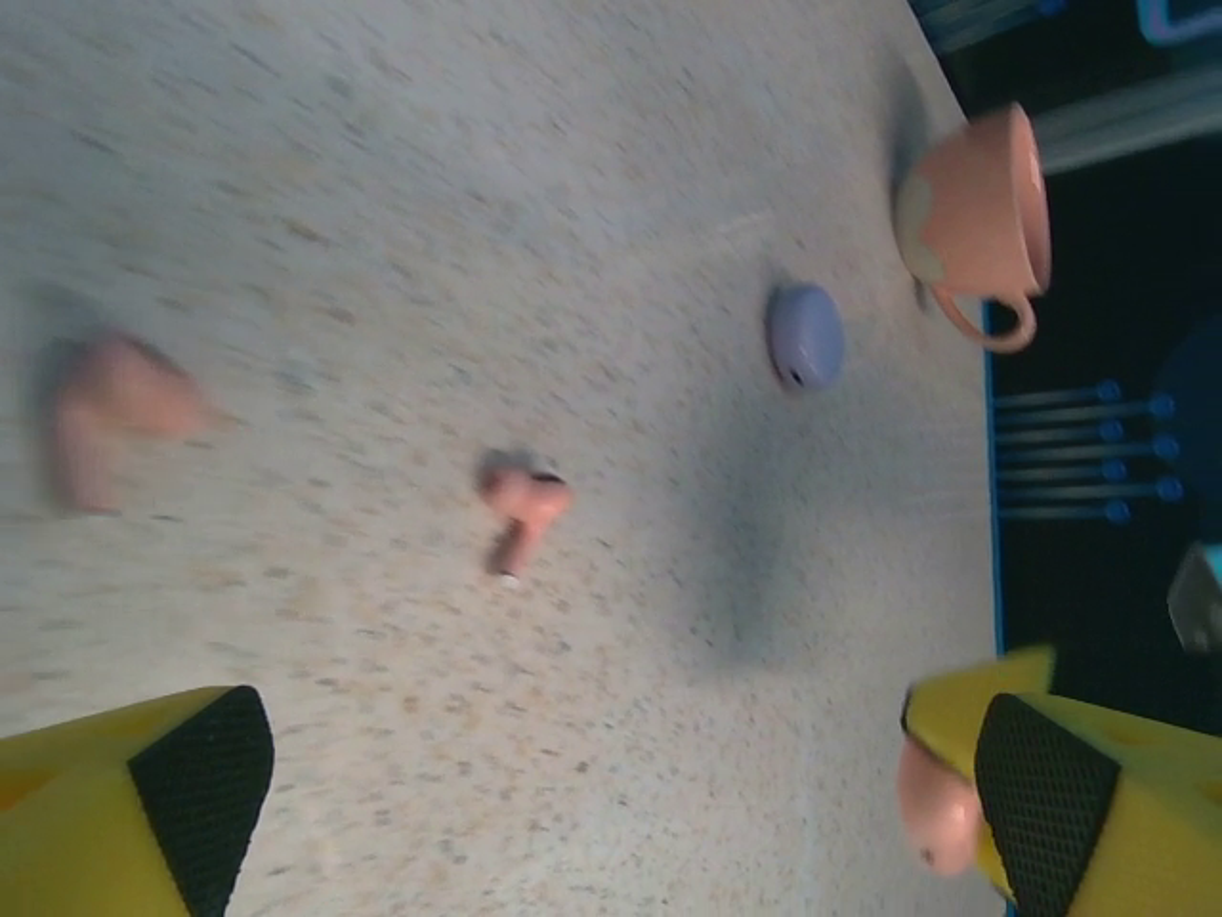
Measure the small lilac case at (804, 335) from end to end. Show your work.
Actual size ≈ 4.7 cm
Opposite edges: (804, 283), (804, 388)
Size in the image = 388 - 283 = 105 px
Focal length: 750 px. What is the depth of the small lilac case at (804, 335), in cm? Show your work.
Depth = focal length × actual size / size in the image = 750 × 4.7 / 105 = 33.6 cm
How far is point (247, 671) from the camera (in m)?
0.146
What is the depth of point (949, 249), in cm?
47.4
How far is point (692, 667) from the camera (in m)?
0.269
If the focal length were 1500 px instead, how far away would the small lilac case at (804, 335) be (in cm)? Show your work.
Depth = focal length × actual size / size in the image = 1500 × 4.7 / 105 = 67.1 cm
